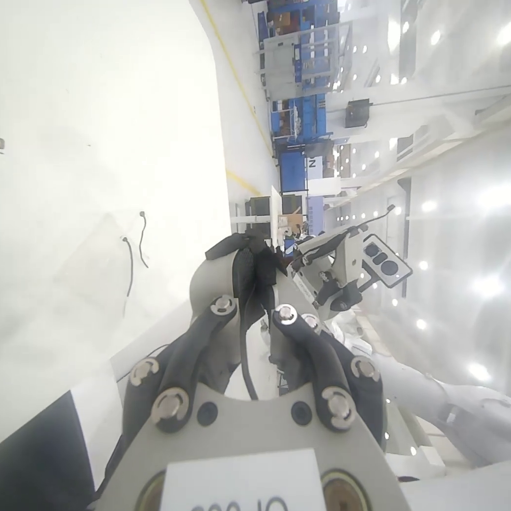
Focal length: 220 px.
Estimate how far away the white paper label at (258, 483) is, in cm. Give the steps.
Physical span ~ 3.4 cm
Opposite edges: (164, 483), (320, 483)
Span in the image = 320 - 164 = 156 px
Depth = focal length * physical span / span in the image = 220 * 3.4 / 156 = 4.8 cm
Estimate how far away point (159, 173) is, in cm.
34.5
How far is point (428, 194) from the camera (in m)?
5.11
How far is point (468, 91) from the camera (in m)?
4.02
